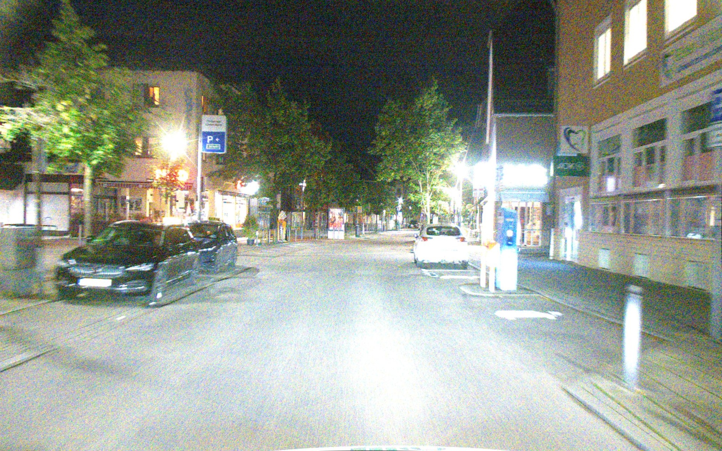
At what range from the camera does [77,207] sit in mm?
35612

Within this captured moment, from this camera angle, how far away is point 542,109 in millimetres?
30808

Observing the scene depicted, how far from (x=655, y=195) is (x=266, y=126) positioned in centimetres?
2566

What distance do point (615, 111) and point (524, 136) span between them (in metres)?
12.5

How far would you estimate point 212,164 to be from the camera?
134 ft

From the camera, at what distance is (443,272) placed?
60.9 ft

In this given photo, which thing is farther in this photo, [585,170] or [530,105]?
[530,105]

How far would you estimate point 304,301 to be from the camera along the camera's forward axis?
11781 millimetres

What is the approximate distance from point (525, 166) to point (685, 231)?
57.2 feet

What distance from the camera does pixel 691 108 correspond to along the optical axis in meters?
14.9

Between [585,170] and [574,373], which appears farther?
[585,170]

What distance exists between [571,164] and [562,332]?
1385cm

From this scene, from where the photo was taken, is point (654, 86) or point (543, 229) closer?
point (654, 86)

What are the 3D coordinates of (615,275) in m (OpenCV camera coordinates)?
(6.96, 1.42, 16.97)

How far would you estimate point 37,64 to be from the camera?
1496 cm

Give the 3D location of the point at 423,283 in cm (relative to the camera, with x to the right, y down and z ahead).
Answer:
(142, 147, 1509)

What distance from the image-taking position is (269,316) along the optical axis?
9.99 meters

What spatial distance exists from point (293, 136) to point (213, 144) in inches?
453

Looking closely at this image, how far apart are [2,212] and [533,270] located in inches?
1211

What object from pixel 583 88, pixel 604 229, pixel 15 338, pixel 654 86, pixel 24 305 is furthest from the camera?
pixel 583 88

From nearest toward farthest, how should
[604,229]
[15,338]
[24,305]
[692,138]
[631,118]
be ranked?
1. [15,338]
2. [24,305]
3. [692,138]
4. [631,118]
5. [604,229]

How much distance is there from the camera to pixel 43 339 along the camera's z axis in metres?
8.01

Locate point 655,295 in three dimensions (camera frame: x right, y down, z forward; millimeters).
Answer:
(5786, 1404, 12166)
